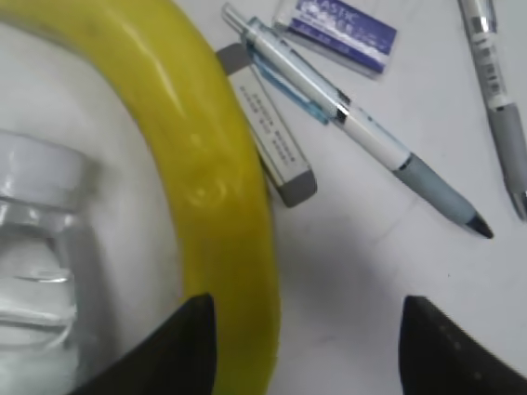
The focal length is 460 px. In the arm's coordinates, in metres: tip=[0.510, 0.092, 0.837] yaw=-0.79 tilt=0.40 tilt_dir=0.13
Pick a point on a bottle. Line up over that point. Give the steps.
Bottle: pixel (50, 274)
Spot straight below the gripper: (279, 302)
Gap right in the picture ≈ -0.077 m
Gap up in the picture ≈ 0.007 m
Picture right, in the arm's axes = (cos(yaw), sin(yaw)) = (cos(-0.79), sin(-0.79)) = (0.704, -0.710)
Picture up, in the arm's axes = (-sin(yaw), cos(yaw)) = (0.710, 0.704)
Move = gap right × picture right + gap up × picture up = -0.077 × (0.704, -0.710) + 0.007 × (0.710, 0.704) = (-0.049, 0.060) m
New position = tip + move = (0.510, 0.092) + (-0.049, 0.060) = (0.461, 0.152) m
Distance to move = √((-0.049)² + 0.060²) = 0.077 m
Already lined up (within 0.02 m)? 0.077 ≥ 0.02, so no
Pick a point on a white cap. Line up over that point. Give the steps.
White cap: pixel (42, 172)
Spot straight below the gripper: (279, 302)
Gap right in the picture ≈ -0.072 m
Gap up in the picture ≈ 0.044 m
Picture right, in the arm's axes = (cos(yaw), sin(yaw)) = (cos(-0.79), sin(-0.79)) = (0.704, -0.710)
Picture up, in the arm's axes = (-sin(yaw), cos(yaw)) = (0.710, 0.704)
Move = gap right × picture right + gap up × picture up = -0.072 × (0.704, -0.710) + 0.044 × (0.710, 0.704) = (-0.019, 0.082) m
New position = tip + move = (0.510, 0.092) + (-0.019, 0.082) = (0.491, 0.174) m
Distance to move = √((-0.019)² + 0.082²) = 0.084 m
Already lined up (within 0.02 m)? 0.084 ≥ 0.02, so no
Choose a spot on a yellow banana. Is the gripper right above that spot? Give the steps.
Yellow banana: pixel (143, 44)
Spot straight below the gripper: (279, 302)
Gap right in the picture ≈ -0.042 m
Gap up in the picture ≈ 0.083 m
Picture right, in the arm's axes = (cos(yaw), sin(yaw)) = (cos(-0.79), sin(-0.79)) = (0.704, -0.710)
Picture up, in the arm's axes = (-sin(yaw), cos(yaw)) = (0.710, 0.704)
Move = gap right × picture right + gap up × picture up = -0.042 × (0.704, -0.710) + 0.083 × (0.710, 0.704) = (0.029, 0.088) m
New position = tip + move = (0.510, 0.092) + (0.029, 0.088) = (0.539, 0.180) m
Distance to move = √(0.029² + 0.088²) = 0.093 m
Lined up (within 0.02 m)? 0.093 ≥ 0.02, so no
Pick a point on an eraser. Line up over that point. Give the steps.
Eraser: pixel (329, 27)
Spot straight below the gripper: (279, 302)
Gap right in the picture ≈ 0.026 m
Gap up in the picture ≈ 0.103 m
Picture right, in the arm's axes = (cos(yaw), sin(yaw)) = (cos(-0.79), sin(-0.79)) = (0.704, -0.710)
Picture up, in the arm's axes = (-sin(yaw), cos(yaw)) = (0.710, 0.704)
Move = gap right × picture right + gap up × picture up = 0.026 × (0.704, -0.710) + 0.103 × (0.710, 0.704) = (0.091, 0.054) m
New position = tip + move = (0.510, 0.092) + (0.091, 0.054) = (0.601, 0.146) m
Distance to move = √(0.091² + 0.054²) = 0.106 m
Already lined up (within 0.02 m)? 0.106 ≥ 0.02, so no
